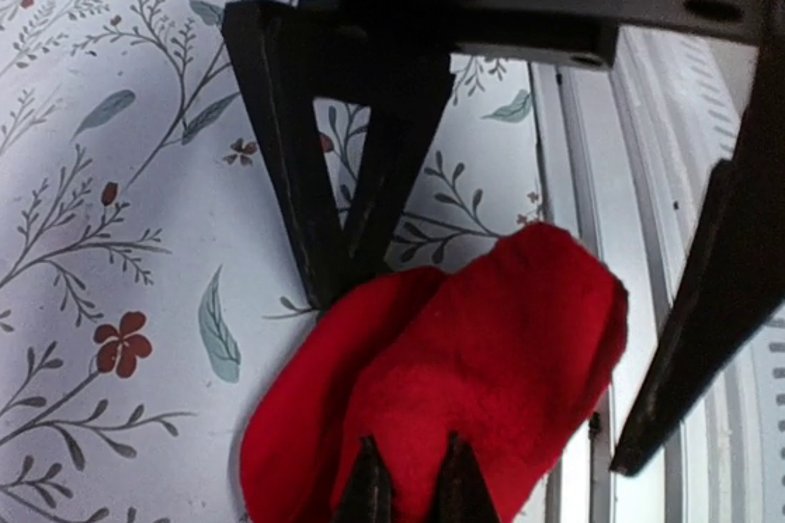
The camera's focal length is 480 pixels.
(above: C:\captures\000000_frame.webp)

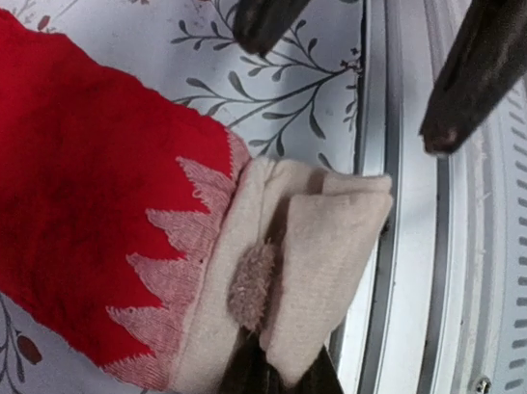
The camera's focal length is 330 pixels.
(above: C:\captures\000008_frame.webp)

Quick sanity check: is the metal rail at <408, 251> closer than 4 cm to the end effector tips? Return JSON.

{"answer": false}

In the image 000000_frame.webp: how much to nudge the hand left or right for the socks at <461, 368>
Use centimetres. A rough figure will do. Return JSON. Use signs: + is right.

{"right_cm": 1}

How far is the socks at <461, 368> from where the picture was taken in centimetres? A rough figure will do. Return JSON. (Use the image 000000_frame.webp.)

{"answer_cm": 9}

